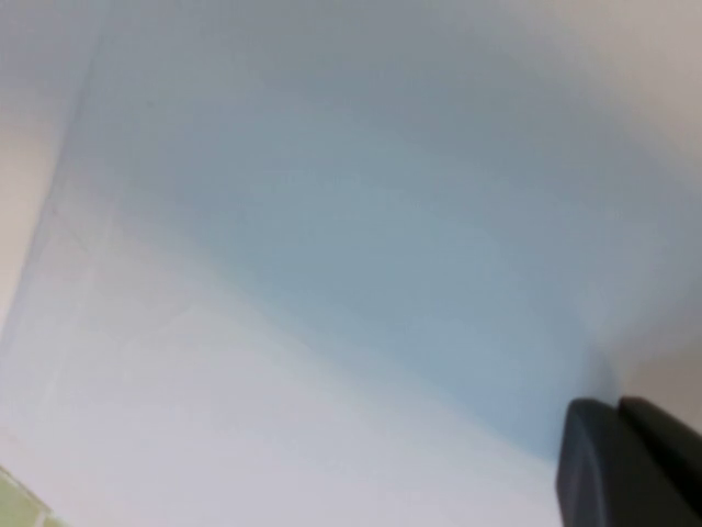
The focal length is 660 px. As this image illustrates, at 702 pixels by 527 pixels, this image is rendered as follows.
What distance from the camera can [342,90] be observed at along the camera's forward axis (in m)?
0.123

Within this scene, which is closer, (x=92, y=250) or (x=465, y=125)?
(x=465, y=125)

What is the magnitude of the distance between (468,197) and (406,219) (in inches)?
0.48

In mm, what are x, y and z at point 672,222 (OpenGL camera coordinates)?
(52, 9, -108)

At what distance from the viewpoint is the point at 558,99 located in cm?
11.1

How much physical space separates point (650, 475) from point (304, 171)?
0.078 metres

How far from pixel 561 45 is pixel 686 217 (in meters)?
0.034

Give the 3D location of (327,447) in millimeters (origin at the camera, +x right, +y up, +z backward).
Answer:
(-4, -35, -137)

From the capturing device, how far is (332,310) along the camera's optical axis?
13.1 cm

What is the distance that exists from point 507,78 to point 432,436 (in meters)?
0.067

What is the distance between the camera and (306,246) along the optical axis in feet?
0.428

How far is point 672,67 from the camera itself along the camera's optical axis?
0.342 ft

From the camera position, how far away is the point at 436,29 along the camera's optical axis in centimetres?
11.6

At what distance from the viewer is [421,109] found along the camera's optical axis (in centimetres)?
11.8

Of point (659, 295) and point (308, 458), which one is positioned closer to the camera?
point (659, 295)

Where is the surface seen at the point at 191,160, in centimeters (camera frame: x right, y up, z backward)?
(-3.2, 2.4, -13.7)

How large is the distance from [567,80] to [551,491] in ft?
0.238

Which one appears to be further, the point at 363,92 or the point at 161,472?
the point at 161,472

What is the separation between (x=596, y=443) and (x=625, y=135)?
0.160 feet

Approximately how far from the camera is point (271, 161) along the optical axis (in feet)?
0.427

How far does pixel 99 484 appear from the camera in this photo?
6.41 inches
